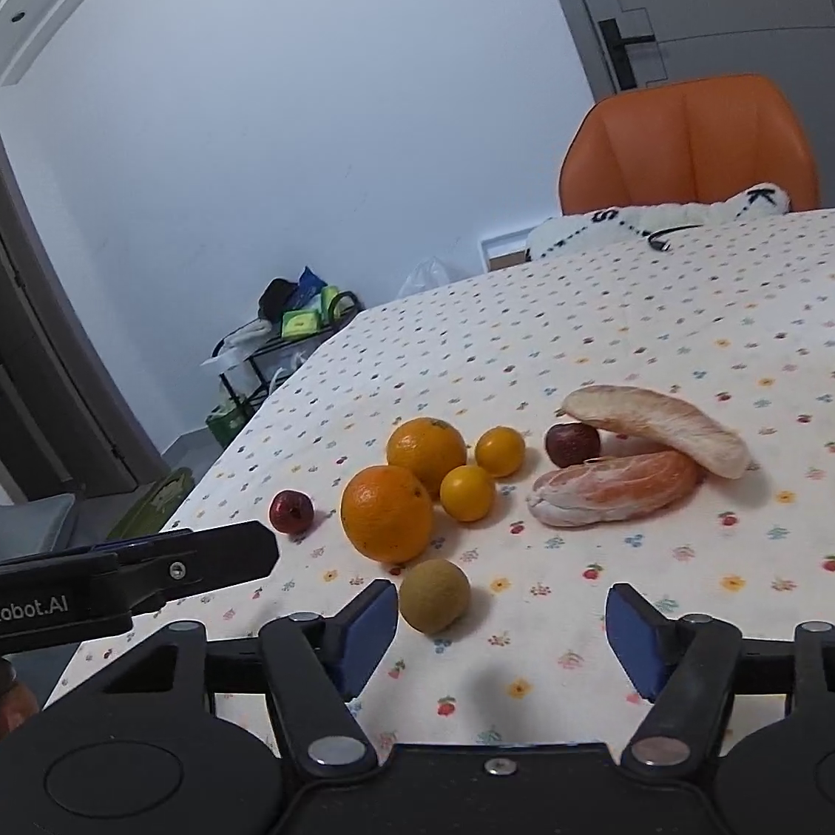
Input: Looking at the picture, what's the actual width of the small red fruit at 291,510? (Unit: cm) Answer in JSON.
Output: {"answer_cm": 2.6}
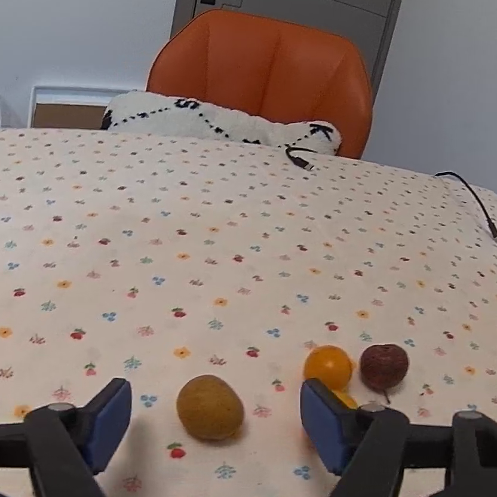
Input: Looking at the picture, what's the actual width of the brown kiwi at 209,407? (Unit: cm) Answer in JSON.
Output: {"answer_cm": 2.5}
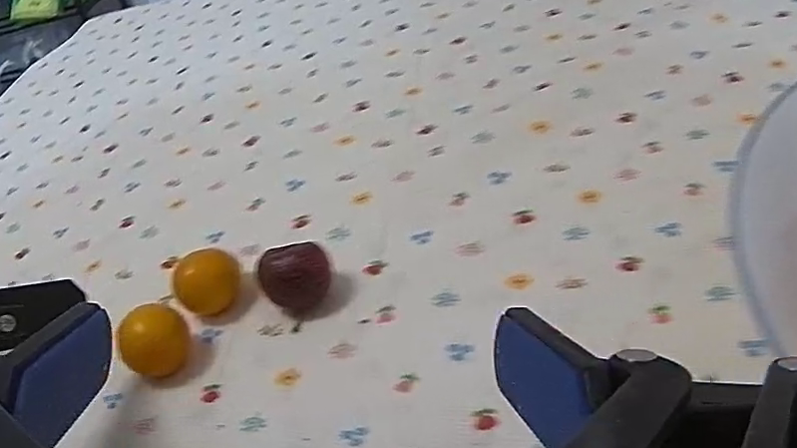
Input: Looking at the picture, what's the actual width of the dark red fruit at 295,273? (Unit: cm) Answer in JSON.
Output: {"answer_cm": 2.4}
